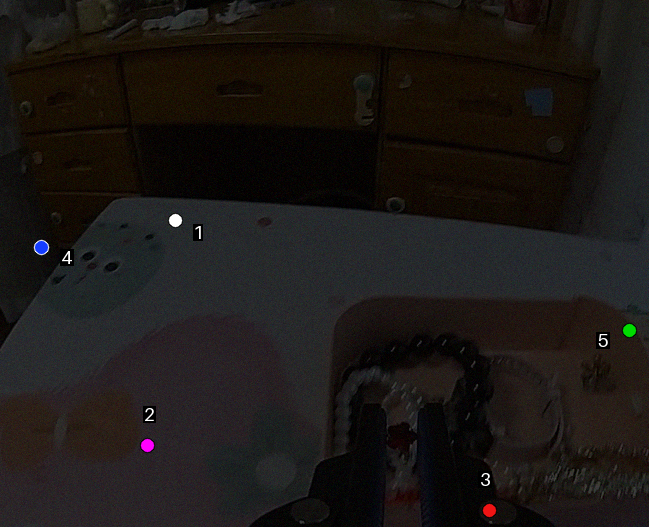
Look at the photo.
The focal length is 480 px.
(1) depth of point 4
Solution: Point 4 sits about 1145 millimeters away.
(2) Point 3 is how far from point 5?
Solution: Looks like 222 millimeters.
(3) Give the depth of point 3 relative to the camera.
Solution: 67 millimeters, roughly.
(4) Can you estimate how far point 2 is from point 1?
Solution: Somewhere around 221 millimeters.
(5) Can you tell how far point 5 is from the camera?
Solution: It's 233 millimeters away.
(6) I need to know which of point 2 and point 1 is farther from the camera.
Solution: Point 1 is deeper.
